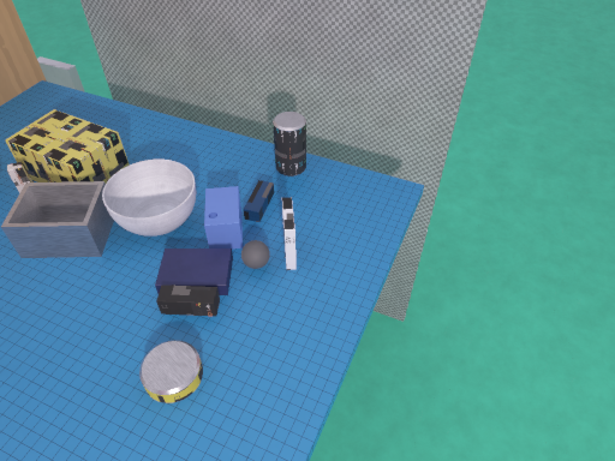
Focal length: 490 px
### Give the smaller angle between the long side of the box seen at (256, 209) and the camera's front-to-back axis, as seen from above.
16°.

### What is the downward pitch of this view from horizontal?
46°.

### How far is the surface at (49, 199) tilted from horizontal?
90°.

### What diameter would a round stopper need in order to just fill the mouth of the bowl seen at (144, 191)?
6 inches.

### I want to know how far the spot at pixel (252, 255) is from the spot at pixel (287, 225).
3 inches.

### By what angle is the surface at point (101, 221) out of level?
90°.

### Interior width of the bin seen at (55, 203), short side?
4 inches.

